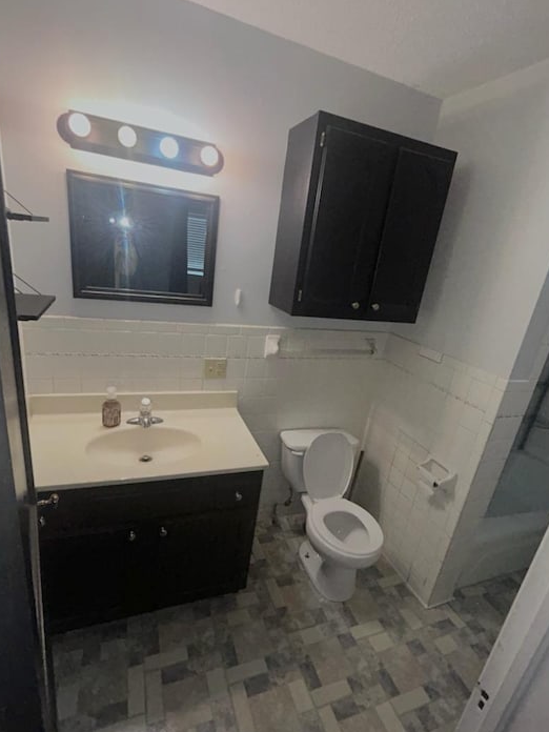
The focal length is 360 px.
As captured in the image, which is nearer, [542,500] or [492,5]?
[492,5]

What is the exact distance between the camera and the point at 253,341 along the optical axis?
1.80m

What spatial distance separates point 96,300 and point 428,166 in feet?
4.85

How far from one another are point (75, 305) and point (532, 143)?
1.88 metres

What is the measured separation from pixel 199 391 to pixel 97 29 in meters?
1.39

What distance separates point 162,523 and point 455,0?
2.01 m

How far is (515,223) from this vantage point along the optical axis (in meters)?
1.42

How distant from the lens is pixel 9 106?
123 cm

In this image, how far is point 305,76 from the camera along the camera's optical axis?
5.00 feet

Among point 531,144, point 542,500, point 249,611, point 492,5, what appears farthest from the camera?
point 542,500

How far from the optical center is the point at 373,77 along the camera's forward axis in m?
1.60

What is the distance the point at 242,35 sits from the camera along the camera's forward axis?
4.64ft

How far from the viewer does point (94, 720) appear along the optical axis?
47.7 inches

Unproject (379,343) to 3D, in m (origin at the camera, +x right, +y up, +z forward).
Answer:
(0.61, 0.12, 2.08)

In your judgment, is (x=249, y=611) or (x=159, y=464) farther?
(x=249, y=611)

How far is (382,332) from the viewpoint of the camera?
6.79 feet

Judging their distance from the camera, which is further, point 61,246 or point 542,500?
point 542,500

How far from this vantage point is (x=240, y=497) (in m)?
1.47

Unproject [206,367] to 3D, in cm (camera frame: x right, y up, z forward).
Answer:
(-33, -1, 175)

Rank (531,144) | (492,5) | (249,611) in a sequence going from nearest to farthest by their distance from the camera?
(492,5), (531,144), (249,611)

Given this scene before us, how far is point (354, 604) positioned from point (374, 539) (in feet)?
1.23

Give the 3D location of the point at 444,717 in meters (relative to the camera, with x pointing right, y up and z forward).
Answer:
(0.66, -1.37, 1.34)

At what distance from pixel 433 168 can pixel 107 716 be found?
2426 mm
